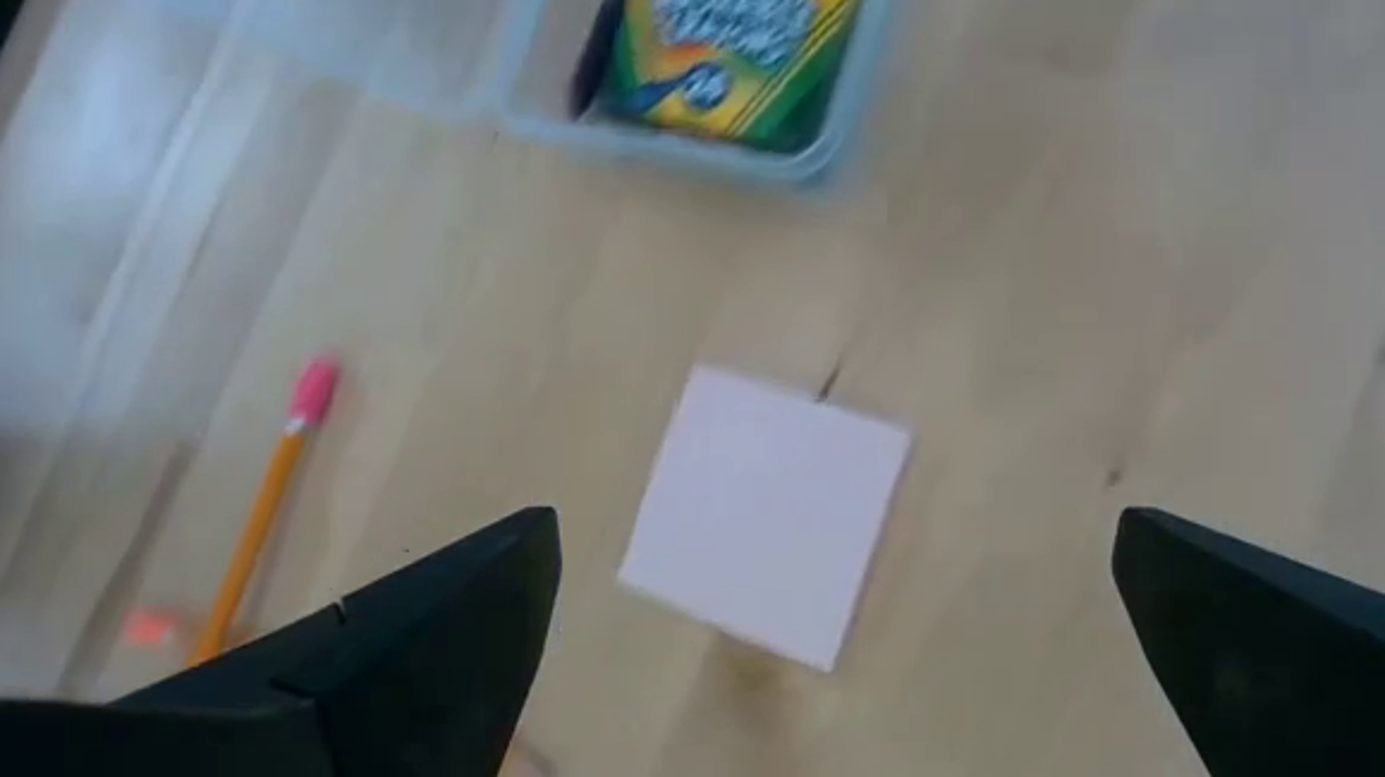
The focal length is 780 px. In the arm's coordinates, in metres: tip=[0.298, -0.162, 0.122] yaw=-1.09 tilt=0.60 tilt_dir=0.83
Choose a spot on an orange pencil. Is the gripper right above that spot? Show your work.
Orange pencil: at (314, 386)
Where the gripper would land: (897, 569)
Offset right in the picture ≈ -0.226 m
Offset up in the picture ≈ 0.073 m
Picture right, in the arm's axes = (cos(yaw), sin(yaw)) = (cos(-1.09), sin(-1.09)) = (0.462, -0.887)
Picture up, in the arm's axes = (-sin(yaw), cos(yaw)) = (0.887, 0.462)
Move = offset right × picture right + offset up × picture up = -0.226 × (0.462, -0.887) + 0.073 × (0.887, 0.462) = (-0.040, 0.234) m
Target = tip + move = (0.298, -0.162) + (-0.040, 0.234) = (0.258, 0.072) m
Distance to move = √((-0.040)² + 0.234²) = 0.237 m
Lined up (within 0.02 m)? 0.237 ≥ 0.02, so no
